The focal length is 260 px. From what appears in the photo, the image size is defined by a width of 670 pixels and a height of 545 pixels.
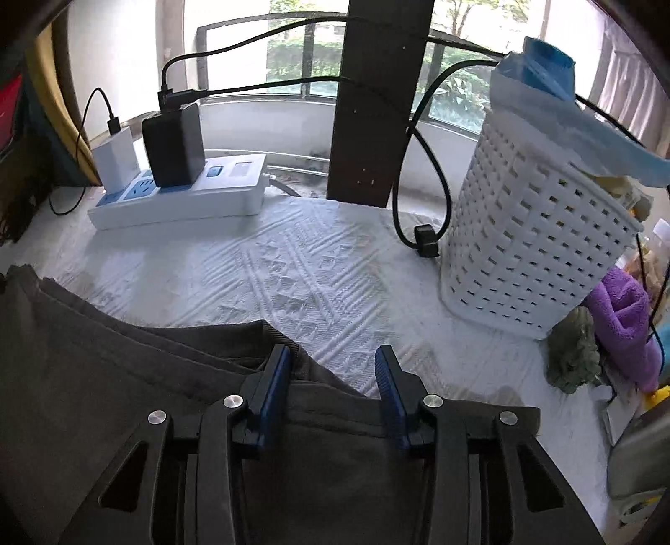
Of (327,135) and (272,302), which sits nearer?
(272,302)

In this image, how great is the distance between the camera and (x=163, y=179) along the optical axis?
16.8cm

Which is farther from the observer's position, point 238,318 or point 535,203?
point 238,318

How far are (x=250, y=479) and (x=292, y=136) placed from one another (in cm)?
177.1

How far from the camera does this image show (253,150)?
1570 mm

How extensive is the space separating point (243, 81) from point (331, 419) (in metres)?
1.996

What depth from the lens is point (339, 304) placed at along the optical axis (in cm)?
15.2

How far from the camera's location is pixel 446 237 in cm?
17.3

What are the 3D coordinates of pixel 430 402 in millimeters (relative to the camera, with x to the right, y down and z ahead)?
(32, 38, 74)

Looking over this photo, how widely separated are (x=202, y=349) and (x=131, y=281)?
0.310ft

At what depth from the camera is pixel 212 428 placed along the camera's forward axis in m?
0.062

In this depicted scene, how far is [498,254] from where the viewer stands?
0.109 metres

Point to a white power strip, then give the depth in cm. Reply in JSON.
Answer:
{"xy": [180, 201], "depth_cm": 17.7}

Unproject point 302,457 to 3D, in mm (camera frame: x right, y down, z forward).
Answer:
(-12, 68, 85)

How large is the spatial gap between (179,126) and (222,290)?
130mm

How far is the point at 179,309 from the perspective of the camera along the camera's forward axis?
0.460 feet

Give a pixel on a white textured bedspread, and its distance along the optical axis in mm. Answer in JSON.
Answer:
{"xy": [313, 272], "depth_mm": 165}

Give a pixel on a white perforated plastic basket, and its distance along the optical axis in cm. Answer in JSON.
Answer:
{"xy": [531, 234], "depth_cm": 9.2}

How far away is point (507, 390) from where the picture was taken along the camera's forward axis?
11.9 centimetres
